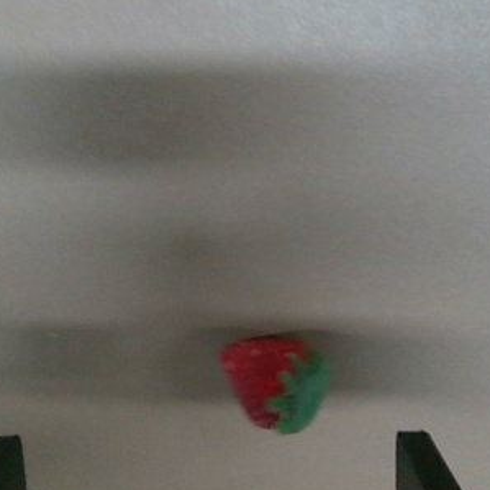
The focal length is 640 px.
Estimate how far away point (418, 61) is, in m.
0.195
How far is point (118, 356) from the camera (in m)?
0.227
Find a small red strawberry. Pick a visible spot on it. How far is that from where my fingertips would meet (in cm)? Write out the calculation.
Where the fingertips would meet: at (213, 456), depth: about 16.4 cm
Small red strawberry: at (277, 377), depth: about 20.9 cm
Forward = object depth - fingertip depth = 20.9 - 16.4 = 4.5 cm
Right of the fingertips: about 1.8 cm
Down from the fingertips: about -1.0 cm
Total distance = sqrt(forward^2 + right^2 + down^2) = sqrt(4.5^2 + 1.8^2 + (-1.0)^2) = 4.9 cm
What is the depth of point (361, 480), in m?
0.236
